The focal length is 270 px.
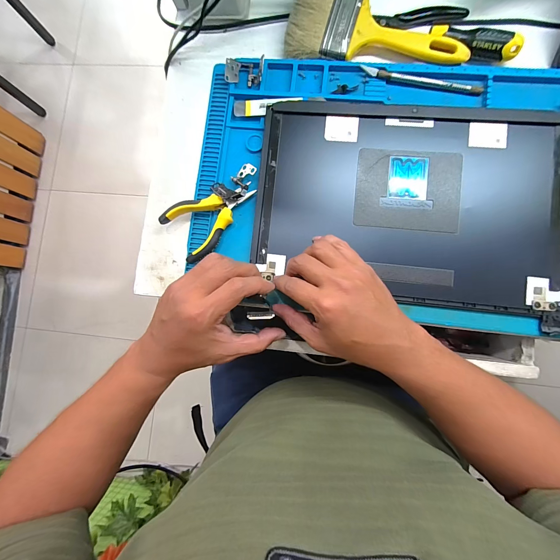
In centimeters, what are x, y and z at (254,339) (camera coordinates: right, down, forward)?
(-2.8, 6.5, 29.8)

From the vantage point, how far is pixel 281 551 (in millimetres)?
174

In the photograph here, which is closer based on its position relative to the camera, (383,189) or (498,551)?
(498,551)

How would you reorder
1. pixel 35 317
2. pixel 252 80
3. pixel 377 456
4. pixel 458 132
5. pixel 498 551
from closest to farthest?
1. pixel 498 551
2. pixel 377 456
3. pixel 458 132
4. pixel 252 80
5. pixel 35 317

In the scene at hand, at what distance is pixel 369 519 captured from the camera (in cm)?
19.4

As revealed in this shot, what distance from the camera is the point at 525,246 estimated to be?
0.32 m

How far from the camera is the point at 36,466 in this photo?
0.864 feet

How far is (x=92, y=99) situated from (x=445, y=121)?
4.706 feet

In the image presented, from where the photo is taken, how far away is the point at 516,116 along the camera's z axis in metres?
0.33

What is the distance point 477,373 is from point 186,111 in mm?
468

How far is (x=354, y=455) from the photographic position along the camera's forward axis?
0.26 meters

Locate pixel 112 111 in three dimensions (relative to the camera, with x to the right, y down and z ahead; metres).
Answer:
(-0.732, -0.735, 1.189)

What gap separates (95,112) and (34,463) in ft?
4.60

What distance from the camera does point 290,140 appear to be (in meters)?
0.34

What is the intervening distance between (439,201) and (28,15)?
6.074ft

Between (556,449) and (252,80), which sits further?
(252,80)

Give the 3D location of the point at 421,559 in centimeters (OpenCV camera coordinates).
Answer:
(8.8, 17.3, 16.8)

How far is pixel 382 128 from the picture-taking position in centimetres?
33.9

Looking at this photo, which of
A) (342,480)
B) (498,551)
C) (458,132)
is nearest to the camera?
(498,551)

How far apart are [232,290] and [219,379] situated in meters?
0.31

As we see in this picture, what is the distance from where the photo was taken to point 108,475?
31.1cm

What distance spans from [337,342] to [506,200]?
0.26m

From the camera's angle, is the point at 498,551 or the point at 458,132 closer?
the point at 498,551
